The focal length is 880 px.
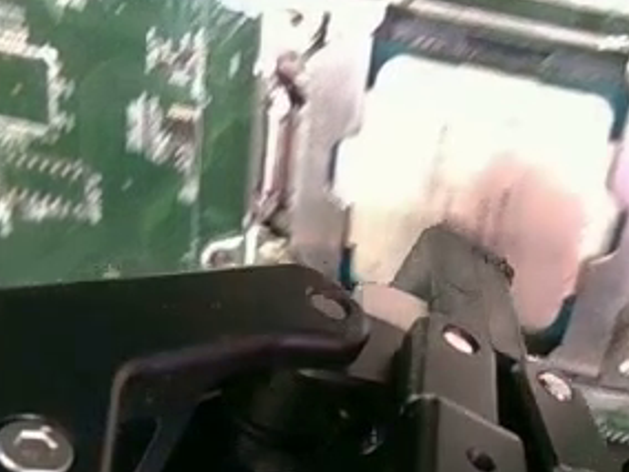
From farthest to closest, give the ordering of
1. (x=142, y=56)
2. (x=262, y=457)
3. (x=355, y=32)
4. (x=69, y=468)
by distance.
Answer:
(x=142, y=56) → (x=355, y=32) → (x=262, y=457) → (x=69, y=468)

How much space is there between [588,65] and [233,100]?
0.065 m

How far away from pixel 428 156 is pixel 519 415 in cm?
5.1

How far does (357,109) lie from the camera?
15.3cm

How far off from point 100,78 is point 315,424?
0.092 m

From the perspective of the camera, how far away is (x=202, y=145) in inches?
6.83

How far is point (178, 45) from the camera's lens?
0.549ft

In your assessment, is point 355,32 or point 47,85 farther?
point 47,85

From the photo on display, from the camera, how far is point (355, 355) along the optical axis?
11.4 cm

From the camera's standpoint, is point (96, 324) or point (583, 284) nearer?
point (96, 324)

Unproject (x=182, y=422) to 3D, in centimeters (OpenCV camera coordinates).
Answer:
(-1.5, 2.1, 10.0)

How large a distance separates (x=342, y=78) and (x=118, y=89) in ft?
0.157

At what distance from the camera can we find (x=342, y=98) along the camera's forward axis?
0.503 feet

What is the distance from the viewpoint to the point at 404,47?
0.147 metres

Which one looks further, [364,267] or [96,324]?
[364,267]

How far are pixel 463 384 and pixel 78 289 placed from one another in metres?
0.049

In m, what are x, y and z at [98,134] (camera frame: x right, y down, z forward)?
(-0.042, -0.020, 0.180)

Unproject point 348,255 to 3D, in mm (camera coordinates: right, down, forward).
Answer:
(7, 4, 166)

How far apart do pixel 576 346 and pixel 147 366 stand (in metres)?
0.092

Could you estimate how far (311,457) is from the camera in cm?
11.4

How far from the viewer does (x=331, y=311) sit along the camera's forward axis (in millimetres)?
116

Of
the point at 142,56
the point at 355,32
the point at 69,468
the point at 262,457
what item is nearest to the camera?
the point at 69,468

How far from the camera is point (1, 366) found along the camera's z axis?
0.081 m
